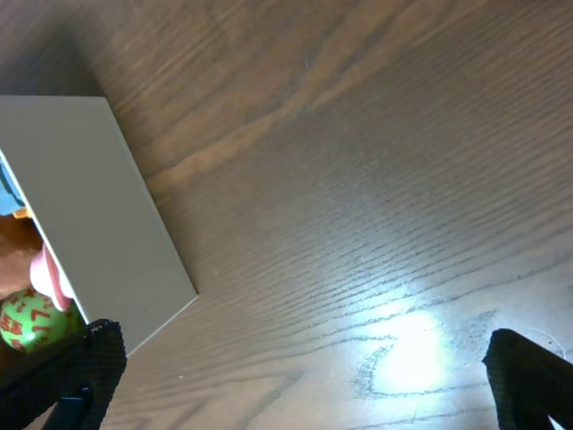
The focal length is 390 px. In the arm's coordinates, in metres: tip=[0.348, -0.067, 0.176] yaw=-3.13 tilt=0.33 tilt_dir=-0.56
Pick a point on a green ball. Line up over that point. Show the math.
Green ball: pixel (34, 324)
Where the gripper would land: (379, 199)
Error right in the image ≈ -0.277 m
Error up in the image ≈ -0.116 m
Image right, in the arm's axes = (cos(yaw), sin(yaw)) = (cos(-3.13), sin(-3.13)) = (-1.000, -0.012)
Image up, in the arm's axes = (-sin(yaw), cos(yaw)) = (0.012, -1.000)
Move = error right * image right + error up * image up = -0.277 * (-1.000, -0.012) + (-0.116) * (0.012, -1.000) = (0.276, 0.119) m
Target = tip + move = (0.348, -0.067) + (0.276, 0.119) = (0.624, 0.052) m
Length of the move = sqrt(0.276^2 + 0.119^2) = 0.301 m
Lined up before moving (within 0.02 m)? 0.301 >= 0.02, so no
